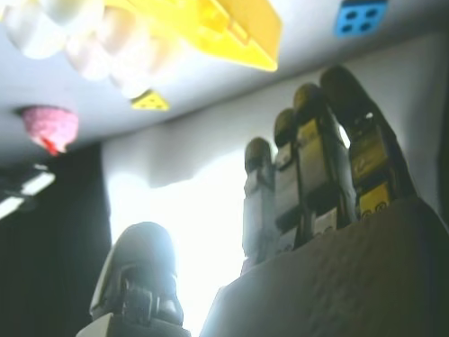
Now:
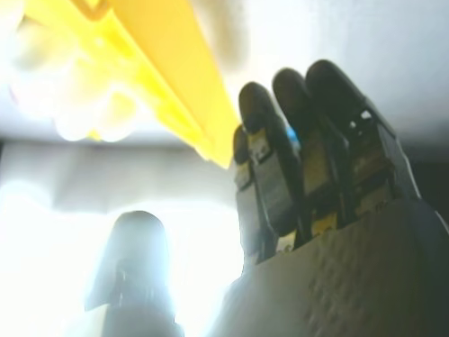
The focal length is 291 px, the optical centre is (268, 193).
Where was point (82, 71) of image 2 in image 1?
[115, 11]
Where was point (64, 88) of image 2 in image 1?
[105, 33]
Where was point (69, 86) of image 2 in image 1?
[109, 30]
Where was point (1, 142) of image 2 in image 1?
[98, 143]
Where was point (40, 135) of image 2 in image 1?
[122, 125]
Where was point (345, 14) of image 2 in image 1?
out of view
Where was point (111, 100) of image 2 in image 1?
[152, 42]
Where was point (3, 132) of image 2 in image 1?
[94, 131]
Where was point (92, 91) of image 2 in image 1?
[129, 28]
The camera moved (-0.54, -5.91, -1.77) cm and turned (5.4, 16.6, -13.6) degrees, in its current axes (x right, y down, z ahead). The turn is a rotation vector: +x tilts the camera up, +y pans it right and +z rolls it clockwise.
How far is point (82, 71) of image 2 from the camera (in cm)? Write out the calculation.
In image 1: (115, 11)
Lens distortion: small
Corrected for the turn = (115, 11) rotated by (-5.4, -16.6, 13.6) degrees = (57, -28)
Disparity in y = -28 - 71 = -99 px
Pixels from centre = -28 - 193 = -221 px
Depth = (focal length * move down - pixels from centre * move ahead) / disparity = (291 * (-5.91) - (-221) * (-1.77)) / (-99) = (-1719.81 - 391.17) / (-99) = -2110.98 / (-99) = 21.3 cm
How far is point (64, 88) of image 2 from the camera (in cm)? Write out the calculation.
In image 1: (105, 33)
Lens distortion: small
Corrected for the turn = (105, 33) rotated by (-5.4, -16.6, 13.6) degrees = (36, -11)
Disparity in y = -11 - 88 = -99 px
Pixels from centre = -11 - 193 = -204 px
Depth = (focal length * move down - pixels from centre * move ahead) / disparity = (291 * (-5.91) - (-204) * (-1.77)) / (-99) = (-1719.81 - 361.08) / (-99) = -2080.89 / (-99) = 21.0 cm
